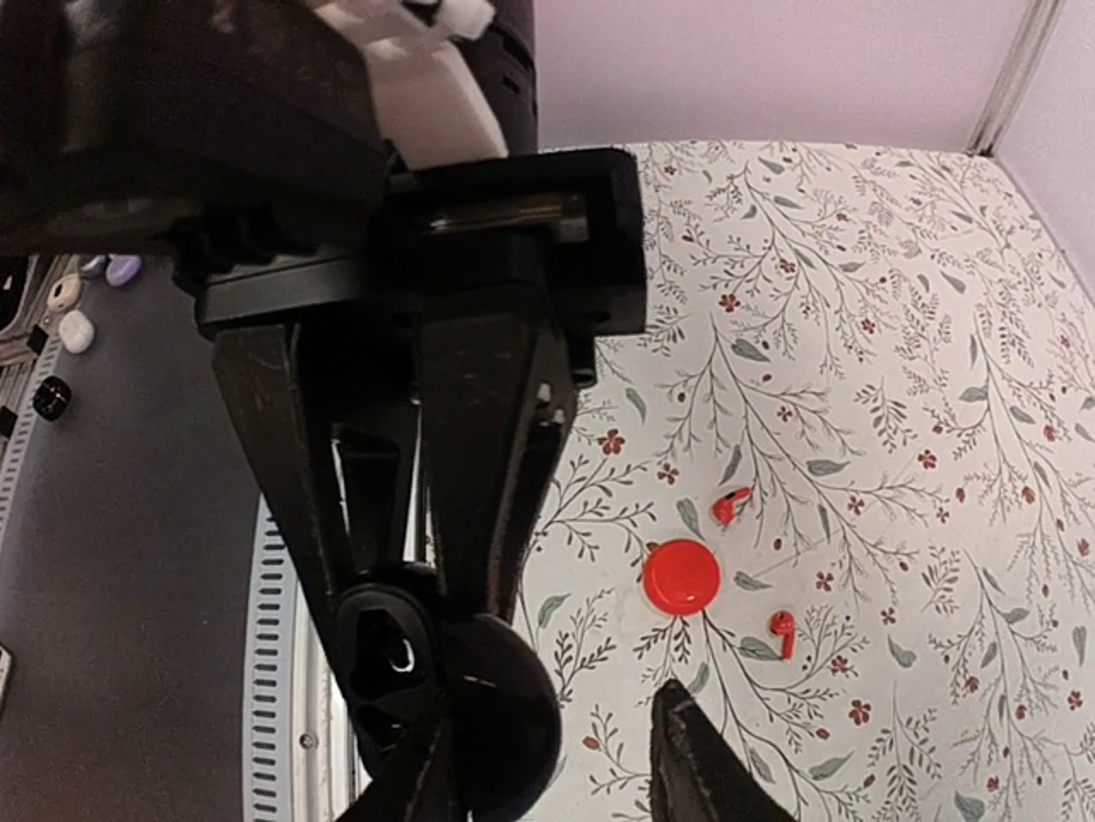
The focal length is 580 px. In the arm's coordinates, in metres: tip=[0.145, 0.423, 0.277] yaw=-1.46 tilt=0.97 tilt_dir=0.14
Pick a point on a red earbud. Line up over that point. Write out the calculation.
Red earbud: pixel (781, 625)
Going straight down, the gripper lands at: (557, 706)
Gap right in the picture ≈ 0.129 m
Gap up in the picture ≈ 0.045 m
Picture right, in the arm's axes = (cos(yaw), sin(yaw)) = (cos(-1.46), sin(-1.46)) = (0.111, -0.994)
Picture up, in the arm's axes = (-sin(yaw), cos(yaw)) = (0.994, 0.111)
Move = gap right × picture right + gap up × picture up = 0.129 × (0.111, -0.994) + 0.045 × (0.994, 0.111) = (0.059, -0.123) m
New position = tip + move = (0.145, 0.423) + (0.059, -0.123) = (0.204, 0.300) m
Length of the move = √(0.059² + (-0.123)²) = 0.136 m
Lined up before the move (within 0.02 m)? 0.136 ≥ 0.02, so no
